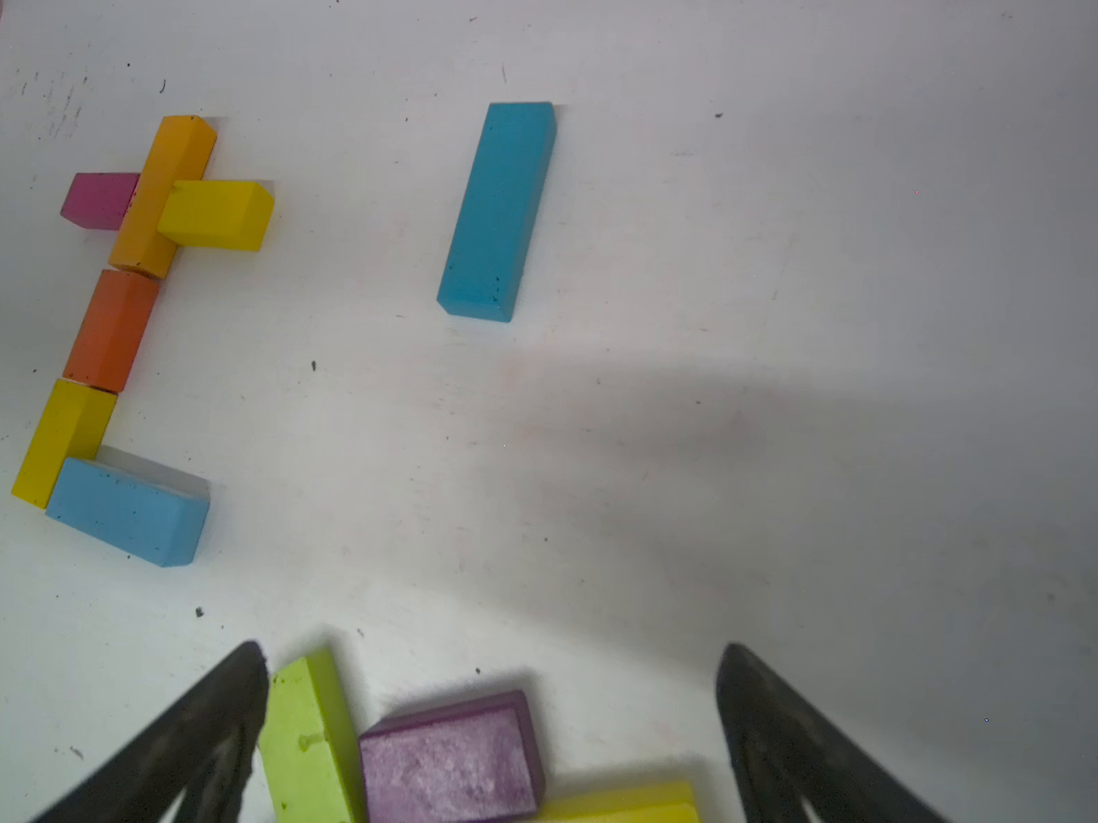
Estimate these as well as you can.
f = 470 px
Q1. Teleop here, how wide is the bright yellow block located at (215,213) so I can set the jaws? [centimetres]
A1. 3.3 centimetres.

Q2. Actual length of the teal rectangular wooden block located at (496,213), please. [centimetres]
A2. 9.1 centimetres.

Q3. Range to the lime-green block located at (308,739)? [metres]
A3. 0.167 metres.

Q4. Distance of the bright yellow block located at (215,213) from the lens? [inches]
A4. 9.6 inches.

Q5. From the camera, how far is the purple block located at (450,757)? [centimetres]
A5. 15.2 centimetres.

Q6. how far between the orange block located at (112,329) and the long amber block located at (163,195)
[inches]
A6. 2.9 inches.

